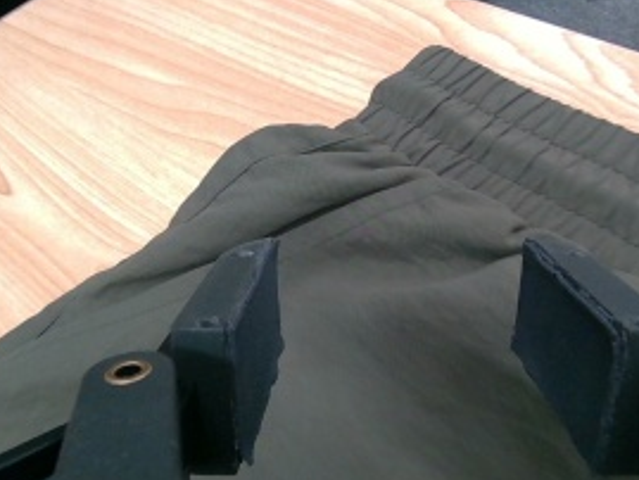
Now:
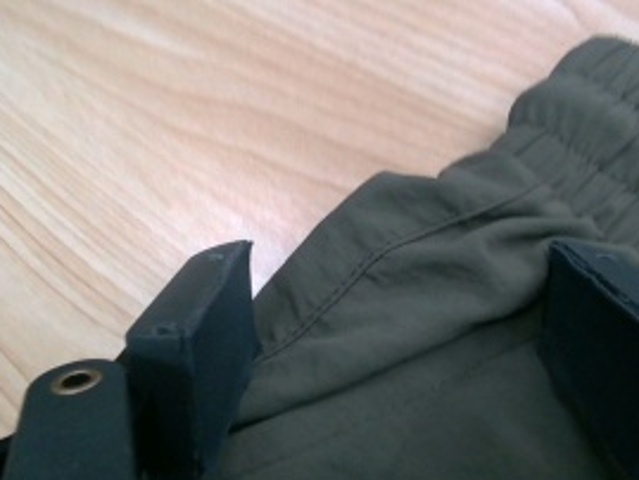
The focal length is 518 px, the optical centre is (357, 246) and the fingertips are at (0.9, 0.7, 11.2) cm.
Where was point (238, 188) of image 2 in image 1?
[200, 164]
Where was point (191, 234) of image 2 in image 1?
[169, 193]
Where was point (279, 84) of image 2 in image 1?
[231, 97]
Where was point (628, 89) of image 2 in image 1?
[440, 77]
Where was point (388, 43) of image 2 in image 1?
[307, 64]
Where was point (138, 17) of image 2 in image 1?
[143, 61]
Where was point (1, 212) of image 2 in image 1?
[55, 189]
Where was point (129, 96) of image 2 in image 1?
[135, 113]
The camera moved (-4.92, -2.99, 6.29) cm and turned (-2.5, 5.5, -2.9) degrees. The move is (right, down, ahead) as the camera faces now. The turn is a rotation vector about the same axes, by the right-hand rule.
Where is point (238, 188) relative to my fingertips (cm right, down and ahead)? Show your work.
Same point in image 1: (200, 164)
Lens distortion: small
Without the rotation = (200, 164) rotated by (2.5, -5.5, 2.9) degrees = (148, 128)
Parallax in x = 148 - 238 = -90 px
Pixels from centre = 148 - 357 = -209 px
Depth = (focal length · move right - pixels from centre · move ahead) / parallax = (518 · (-4.92) - (-209) · 6.29) / (-90) = (-2548.56 - (-1314.61)) / (-90) = -1233.95 / (-90) = 13.7 cm
Right of the camera = (x - centre x) · depth / focal length = (238 - 357) · 13.7 / 518 = -3.1 cm
Down from the camera = (y - centre y) · depth / focal length = (188 - 246) · 13.7 / 518 = -1.5 cm
From the fingertips = (right, down, depth) - fingertips = (-3.1, -1.5, 13.7) - (0.9, 0.7, 11.2) = (-4.0, -2.2, 2.5) cm
Between the fingers? no
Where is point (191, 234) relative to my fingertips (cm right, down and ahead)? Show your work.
Same point in image 1: (169, 193)
Lens distortion: small
Without the rotation = (169, 193) rotated by (2.5, -5.5, 2.9) degrees = (113, 156)
Parallax in x = 113 - 191 = -78 px
Pixels from centre = 113 - 357 = -244 px
Depth = (focal length · move right - pixels from centre · move ahead) / parallax = (518 · (-4.92) - (-244) · 6.29) / (-78) = (-2548.56 - (-1534.76)) / (-78) = -1013.8 / (-78) = 13.0 cm
Right of the camera = (x - centre x) · depth / focal length = (191 - 357) · 13.0 / 518 = -4.2 cm
Down from the camera = (y - centre y) · depth / focal length = (234 - 246) · 13.0 / 518 = -0.3 cm
From the fingertips = (right, down, depth) - fingertips = (-4.2, -0.3, 13.0) - (0.9, 0.7, 11.2) = (-5.1, -1.0, 1.8) cm
Between the fingers? no
